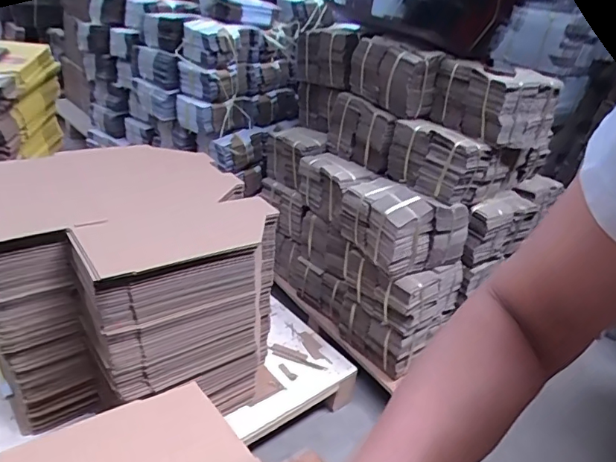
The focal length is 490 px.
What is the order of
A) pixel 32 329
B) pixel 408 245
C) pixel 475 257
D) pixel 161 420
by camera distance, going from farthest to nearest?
1. pixel 475 257
2. pixel 408 245
3. pixel 32 329
4. pixel 161 420

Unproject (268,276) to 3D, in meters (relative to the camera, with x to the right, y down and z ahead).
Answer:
(-0.101, 0.115, 1.260)

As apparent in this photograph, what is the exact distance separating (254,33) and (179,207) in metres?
1.178

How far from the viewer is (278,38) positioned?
204.1cm

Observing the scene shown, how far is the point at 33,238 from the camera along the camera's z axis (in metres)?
0.931

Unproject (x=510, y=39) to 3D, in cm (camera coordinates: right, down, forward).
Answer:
(74.1, -69.9, 180.9)

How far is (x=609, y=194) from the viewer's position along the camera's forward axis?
10.95 inches

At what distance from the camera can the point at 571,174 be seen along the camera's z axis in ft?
6.853

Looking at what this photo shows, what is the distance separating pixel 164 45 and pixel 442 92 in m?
1.099

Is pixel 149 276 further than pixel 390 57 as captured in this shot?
No

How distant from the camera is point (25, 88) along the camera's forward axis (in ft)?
6.745

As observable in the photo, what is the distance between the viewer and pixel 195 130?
1.919m

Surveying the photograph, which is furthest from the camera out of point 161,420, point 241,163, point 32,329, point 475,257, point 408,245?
point 241,163

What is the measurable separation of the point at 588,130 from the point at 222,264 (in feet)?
6.305

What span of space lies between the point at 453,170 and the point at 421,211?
0.441 ft

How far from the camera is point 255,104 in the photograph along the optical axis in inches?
79.67

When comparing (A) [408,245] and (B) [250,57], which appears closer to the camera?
(A) [408,245]

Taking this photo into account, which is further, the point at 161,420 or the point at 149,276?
the point at 149,276

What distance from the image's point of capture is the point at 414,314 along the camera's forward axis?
1378 mm

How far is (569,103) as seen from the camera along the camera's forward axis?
2.116 m

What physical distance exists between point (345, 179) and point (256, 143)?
593mm

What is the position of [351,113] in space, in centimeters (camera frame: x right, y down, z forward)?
(14.2, -38.6, 162.8)

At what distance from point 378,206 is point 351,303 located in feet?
1.174
